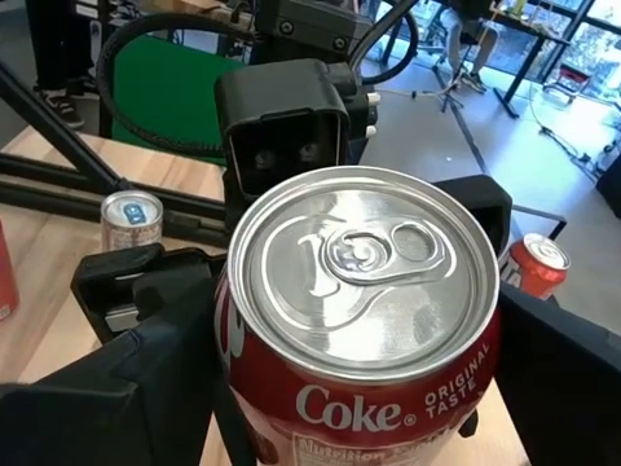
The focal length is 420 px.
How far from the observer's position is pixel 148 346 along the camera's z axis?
71mm

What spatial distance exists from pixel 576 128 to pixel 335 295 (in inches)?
181.74

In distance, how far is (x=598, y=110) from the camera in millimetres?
4034

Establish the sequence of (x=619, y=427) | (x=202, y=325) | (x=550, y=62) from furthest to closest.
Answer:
1. (x=550, y=62)
2. (x=202, y=325)
3. (x=619, y=427)

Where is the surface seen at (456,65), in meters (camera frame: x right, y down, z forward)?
(1.361, -1.565, 3.853)

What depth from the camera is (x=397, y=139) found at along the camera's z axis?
294.4cm

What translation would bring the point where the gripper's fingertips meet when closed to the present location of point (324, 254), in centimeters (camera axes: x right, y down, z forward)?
(-1.1, -1.3, -2.2)

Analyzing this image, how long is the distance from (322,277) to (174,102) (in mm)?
1503

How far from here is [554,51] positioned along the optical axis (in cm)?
398.2

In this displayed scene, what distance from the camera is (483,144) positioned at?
327.7cm

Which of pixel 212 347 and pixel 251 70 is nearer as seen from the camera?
pixel 212 347

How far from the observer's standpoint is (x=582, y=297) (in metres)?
2.075

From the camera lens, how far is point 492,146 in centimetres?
327.7

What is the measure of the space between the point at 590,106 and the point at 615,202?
170.9 cm

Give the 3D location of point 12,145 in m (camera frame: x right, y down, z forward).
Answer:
(-0.424, -0.124, 0.605)

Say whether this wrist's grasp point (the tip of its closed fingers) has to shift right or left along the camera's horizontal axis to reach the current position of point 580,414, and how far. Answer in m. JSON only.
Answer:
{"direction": "right", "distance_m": 0.031}

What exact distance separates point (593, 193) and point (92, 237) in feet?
11.636

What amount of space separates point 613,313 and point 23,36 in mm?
3848

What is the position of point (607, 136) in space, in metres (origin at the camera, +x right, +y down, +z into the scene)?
(2.753, -0.893, 3.763)

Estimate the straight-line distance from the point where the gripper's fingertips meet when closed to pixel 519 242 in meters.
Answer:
0.411

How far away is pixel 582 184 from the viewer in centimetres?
318.0

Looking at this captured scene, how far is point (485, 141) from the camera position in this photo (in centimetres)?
334.1

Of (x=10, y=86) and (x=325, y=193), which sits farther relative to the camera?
(x=10, y=86)

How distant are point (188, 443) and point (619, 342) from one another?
79 mm

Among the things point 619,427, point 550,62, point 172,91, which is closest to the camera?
point 619,427

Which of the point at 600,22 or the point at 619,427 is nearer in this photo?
the point at 619,427

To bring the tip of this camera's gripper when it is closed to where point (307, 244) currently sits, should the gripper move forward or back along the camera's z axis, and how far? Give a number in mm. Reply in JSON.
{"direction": "back", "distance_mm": 20}
